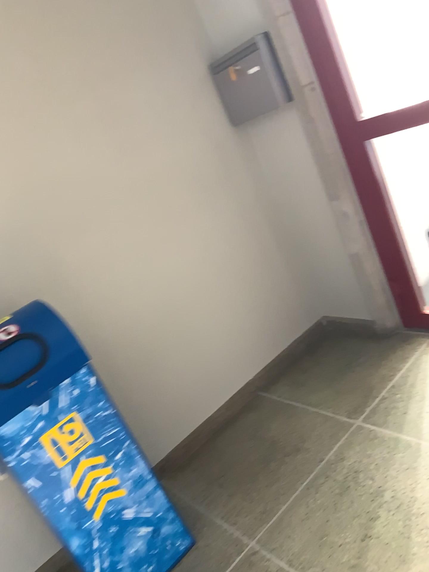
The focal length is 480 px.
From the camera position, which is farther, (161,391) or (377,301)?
(377,301)

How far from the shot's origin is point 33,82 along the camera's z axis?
195 centimetres

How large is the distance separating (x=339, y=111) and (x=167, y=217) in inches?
36.2

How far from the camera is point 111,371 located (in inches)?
85.0

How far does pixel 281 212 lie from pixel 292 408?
1.08 m

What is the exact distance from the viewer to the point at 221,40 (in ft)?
7.72

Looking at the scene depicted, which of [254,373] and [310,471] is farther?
[254,373]

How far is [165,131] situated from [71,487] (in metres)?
1.60

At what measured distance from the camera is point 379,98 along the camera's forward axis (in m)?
3.62

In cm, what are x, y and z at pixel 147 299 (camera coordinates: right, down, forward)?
(-32, 7, 226)

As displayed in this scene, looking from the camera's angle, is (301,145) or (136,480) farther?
(301,145)

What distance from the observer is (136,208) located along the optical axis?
2.22 m

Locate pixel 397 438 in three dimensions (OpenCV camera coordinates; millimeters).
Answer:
(717, 604, 1879)

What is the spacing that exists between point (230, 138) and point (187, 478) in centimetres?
171

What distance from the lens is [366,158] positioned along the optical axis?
217cm

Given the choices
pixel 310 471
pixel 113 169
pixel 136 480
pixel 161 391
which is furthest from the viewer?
pixel 161 391

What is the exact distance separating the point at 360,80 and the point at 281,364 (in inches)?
64.8

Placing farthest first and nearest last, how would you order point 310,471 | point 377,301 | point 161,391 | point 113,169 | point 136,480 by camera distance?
point 377,301 → point 161,391 → point 113,169 → point 310,471 → point 136,480

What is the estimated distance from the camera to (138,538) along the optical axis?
1.68 m

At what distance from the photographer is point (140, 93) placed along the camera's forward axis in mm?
2229

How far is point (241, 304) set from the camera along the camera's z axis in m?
2.59

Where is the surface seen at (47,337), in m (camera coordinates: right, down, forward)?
(-0.53, 0.17, 1.52)

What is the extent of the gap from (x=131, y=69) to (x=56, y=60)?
35 centimetres
